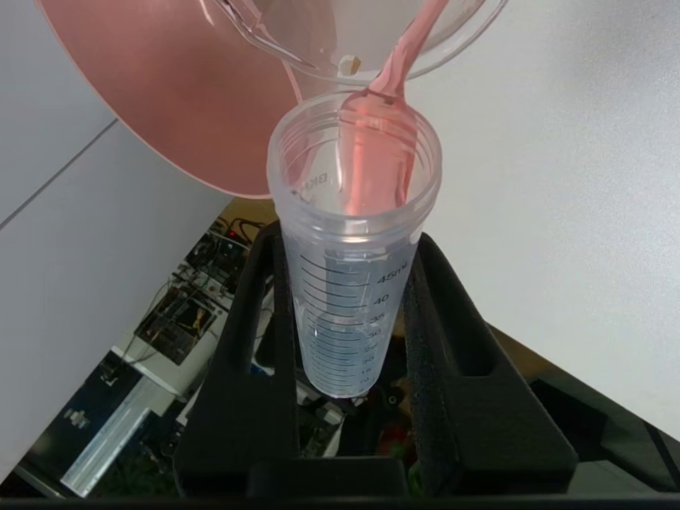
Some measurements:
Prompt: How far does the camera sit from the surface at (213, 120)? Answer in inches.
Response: about 10.5 in

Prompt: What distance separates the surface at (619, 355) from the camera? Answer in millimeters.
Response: about 328 mm

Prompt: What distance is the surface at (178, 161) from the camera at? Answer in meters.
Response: about 0.261 m

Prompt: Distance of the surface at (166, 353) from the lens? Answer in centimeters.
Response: about 237.5 cm

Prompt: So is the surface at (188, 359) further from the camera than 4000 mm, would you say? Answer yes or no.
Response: no

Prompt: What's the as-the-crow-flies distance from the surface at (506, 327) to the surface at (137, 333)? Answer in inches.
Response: about 94.9 in

